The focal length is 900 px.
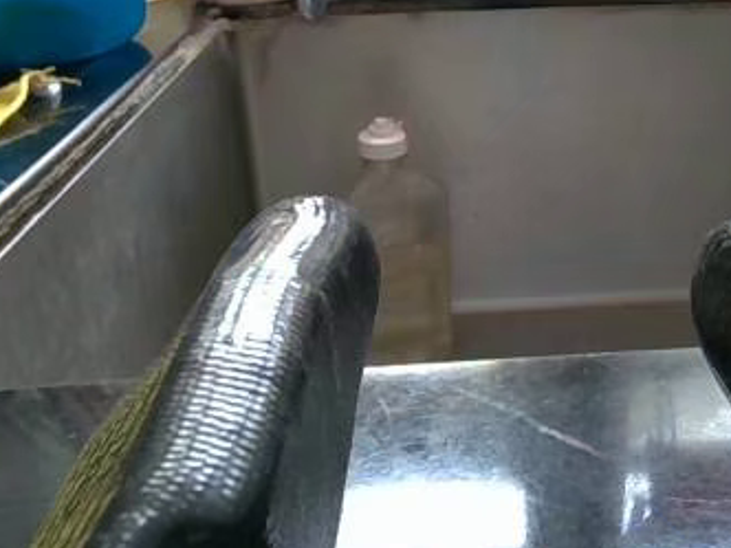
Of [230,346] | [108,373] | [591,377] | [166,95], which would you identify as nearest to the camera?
[230,346]

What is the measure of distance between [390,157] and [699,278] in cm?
43.1

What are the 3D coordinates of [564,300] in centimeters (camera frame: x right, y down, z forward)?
(14.8, 2.0, 64.7)

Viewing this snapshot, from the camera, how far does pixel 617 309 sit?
637 millimetres

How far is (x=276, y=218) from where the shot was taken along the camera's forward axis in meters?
0.096

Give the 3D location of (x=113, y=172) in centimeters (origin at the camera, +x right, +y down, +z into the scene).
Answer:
(-9.7, -4.0, 35.7)

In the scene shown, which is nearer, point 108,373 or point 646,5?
point 108,373

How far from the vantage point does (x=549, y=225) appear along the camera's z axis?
622mm

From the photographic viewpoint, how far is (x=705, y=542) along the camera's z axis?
0.418ft

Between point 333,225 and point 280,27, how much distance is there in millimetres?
501

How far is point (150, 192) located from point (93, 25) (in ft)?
0.326

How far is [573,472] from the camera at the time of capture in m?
0.143

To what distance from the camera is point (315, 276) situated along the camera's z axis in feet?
0.266

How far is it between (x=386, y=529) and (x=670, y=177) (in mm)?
519

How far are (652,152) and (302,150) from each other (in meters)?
0.242

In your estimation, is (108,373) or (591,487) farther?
(108,373)

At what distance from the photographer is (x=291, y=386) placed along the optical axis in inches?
2.64

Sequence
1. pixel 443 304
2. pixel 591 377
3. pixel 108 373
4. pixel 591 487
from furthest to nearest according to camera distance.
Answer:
pixel 443 304, pixel 108 373, pixel 591 377, pixel 591 487

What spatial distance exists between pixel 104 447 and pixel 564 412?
106 mm

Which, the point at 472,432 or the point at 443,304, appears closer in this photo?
the point at 472,432

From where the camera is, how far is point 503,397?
0.534 ft

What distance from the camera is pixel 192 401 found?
65 millimetres

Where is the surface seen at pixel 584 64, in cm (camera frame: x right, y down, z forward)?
(14.6, -13.9, 56.6)
